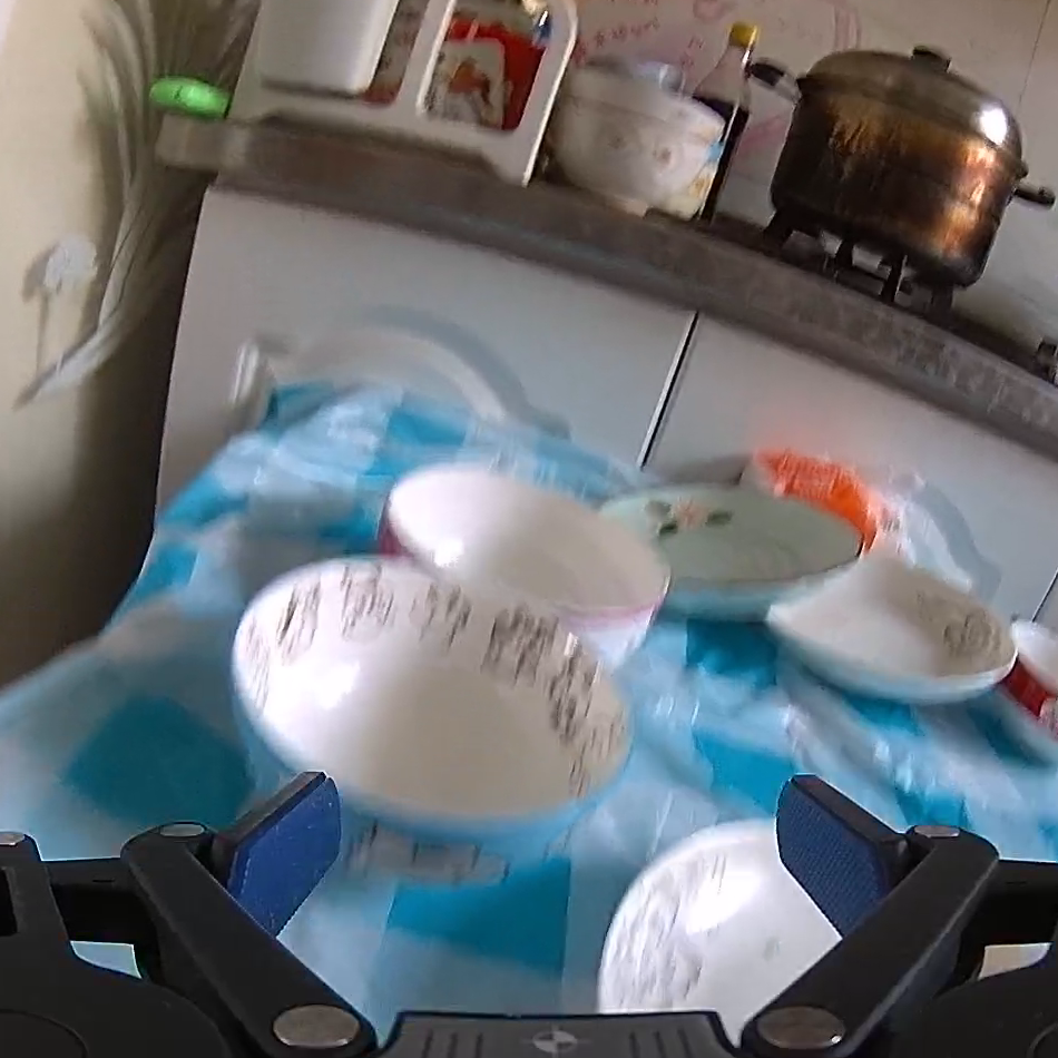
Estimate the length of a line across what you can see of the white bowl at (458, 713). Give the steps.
Actual size: about 11.4 cm
Opposite edges: (236, 634), (616, 774)
Apparent size = sqrt((616 - 236)^2 + (774 - 634)^2) = 405 px
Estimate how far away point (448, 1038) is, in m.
0.06
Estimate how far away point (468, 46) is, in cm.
48.6
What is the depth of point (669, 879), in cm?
22.7
